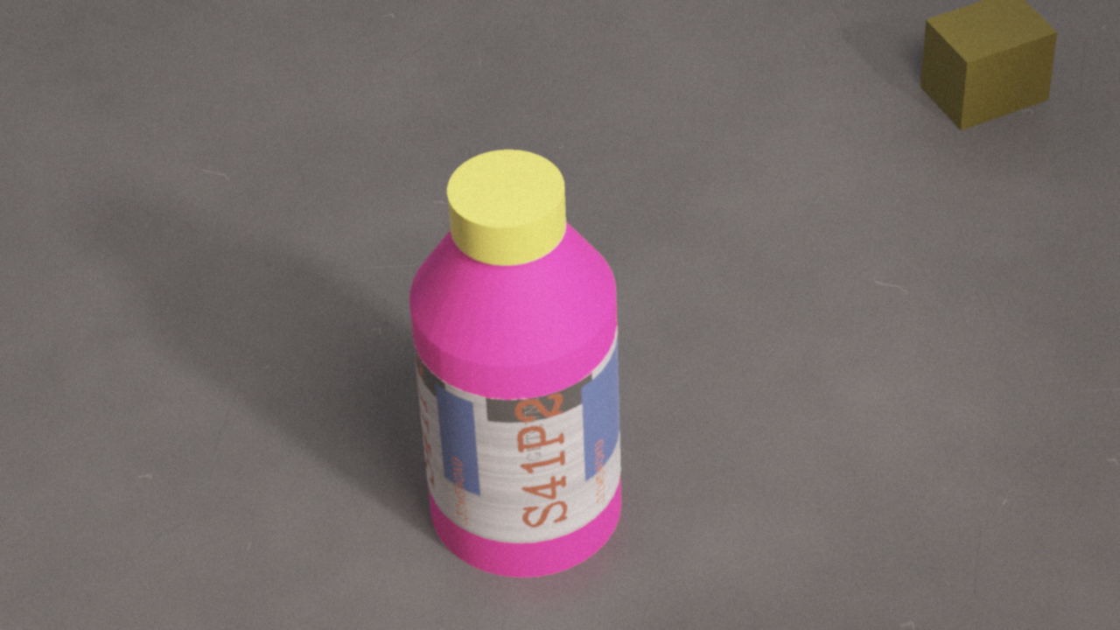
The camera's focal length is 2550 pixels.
**Report the depth value at the block at (x=987, y=60).**
approx. 0.834 m

**Report the depth value at the surface at (x=119, y=160).**
approx. 0.854 m

**Report the depth value at the bottle at (x=517, y=374).**
approx. 0.661 m

